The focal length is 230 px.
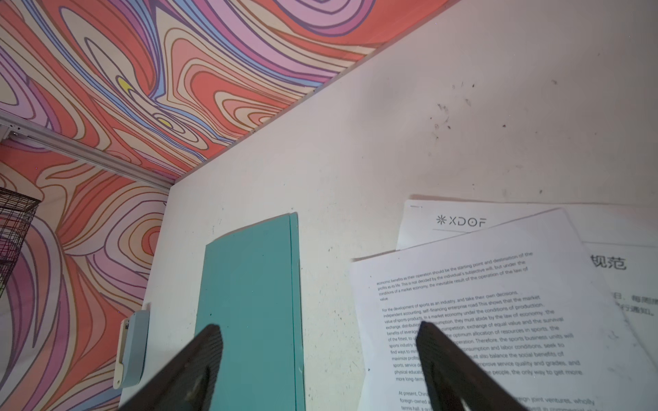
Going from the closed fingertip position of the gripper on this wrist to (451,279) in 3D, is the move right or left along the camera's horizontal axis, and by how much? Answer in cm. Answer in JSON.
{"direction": "right", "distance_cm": 13.9}

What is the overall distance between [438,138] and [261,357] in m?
0.38

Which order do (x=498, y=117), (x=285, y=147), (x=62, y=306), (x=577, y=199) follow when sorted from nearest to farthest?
(x=577, y=199) → (x=498, y=117) → (x=285, y=147) → (x=62, y=306)

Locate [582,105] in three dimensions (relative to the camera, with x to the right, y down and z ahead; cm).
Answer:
(24.9, -8.7, 21.5)

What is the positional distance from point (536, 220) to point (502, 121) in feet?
0.35

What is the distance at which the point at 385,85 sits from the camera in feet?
1.19

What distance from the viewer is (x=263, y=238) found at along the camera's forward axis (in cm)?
42.3

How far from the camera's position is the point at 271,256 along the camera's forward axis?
397mm

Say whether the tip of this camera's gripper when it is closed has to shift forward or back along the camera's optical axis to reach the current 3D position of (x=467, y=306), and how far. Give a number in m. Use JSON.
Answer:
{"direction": "forward", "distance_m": 0.126}

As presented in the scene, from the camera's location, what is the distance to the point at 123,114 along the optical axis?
22.44 inches

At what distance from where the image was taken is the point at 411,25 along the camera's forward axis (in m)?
0.39

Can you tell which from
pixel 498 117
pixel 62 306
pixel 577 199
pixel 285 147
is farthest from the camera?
pixel 62 306

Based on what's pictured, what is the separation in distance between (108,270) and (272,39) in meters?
0.72

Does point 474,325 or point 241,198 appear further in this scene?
point 241,198

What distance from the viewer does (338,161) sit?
14.69 inches

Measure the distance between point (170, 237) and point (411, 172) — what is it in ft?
2.19

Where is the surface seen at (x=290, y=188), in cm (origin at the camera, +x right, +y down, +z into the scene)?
(-4.7, -2.8, 42.2)

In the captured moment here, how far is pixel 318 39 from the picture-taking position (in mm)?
416

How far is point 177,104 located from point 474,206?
0.62m

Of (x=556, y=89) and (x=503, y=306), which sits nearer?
(x=503, y=306)

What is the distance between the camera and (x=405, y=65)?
35.2cm

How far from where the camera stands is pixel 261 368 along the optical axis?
1.112 feet

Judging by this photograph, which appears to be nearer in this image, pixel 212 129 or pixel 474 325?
pixel 474 325

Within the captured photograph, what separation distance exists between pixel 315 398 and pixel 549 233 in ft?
0.97

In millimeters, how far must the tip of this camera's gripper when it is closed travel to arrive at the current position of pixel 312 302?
240

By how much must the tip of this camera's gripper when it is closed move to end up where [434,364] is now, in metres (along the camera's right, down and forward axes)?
(0.043, 0.003, -0.012)

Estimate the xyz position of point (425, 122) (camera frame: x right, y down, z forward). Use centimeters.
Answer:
(14.5, -10.3, 30.4)
